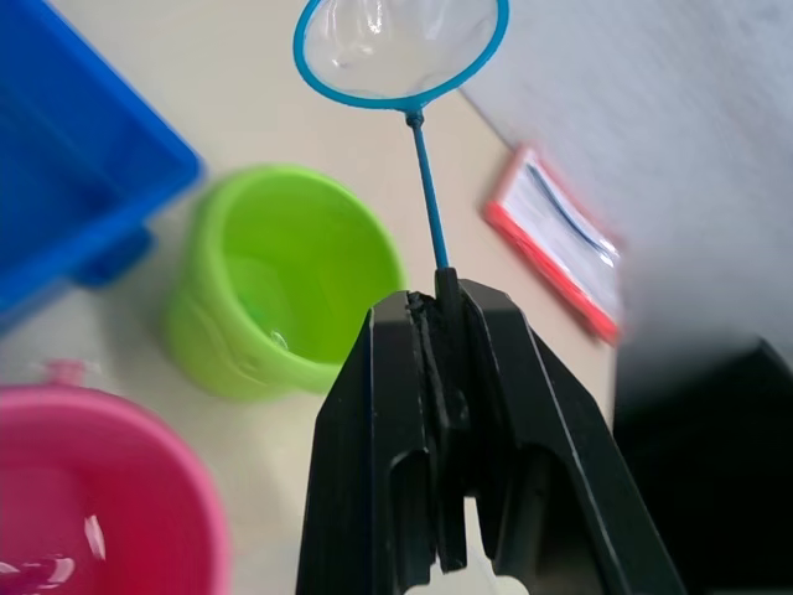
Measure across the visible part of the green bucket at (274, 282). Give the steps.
Real size ≈ 12.3 cm
Edge pixels: (200, 383), (344, 188)
Size in pixels = √((344 - 200)² + (383 - 188)²) = 242 px
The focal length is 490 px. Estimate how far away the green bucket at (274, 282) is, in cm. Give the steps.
Depth = focal length · real size / size in pixels = 490 · 12.3 / 242 = 24.9 cm
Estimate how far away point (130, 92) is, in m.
0.230
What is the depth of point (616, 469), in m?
0.058
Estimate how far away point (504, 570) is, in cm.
6.7
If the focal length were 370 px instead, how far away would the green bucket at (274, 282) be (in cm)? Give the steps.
Depth = focal length · real size / size in pixels = 370 · 12.3 / 242 = 18.8 cm
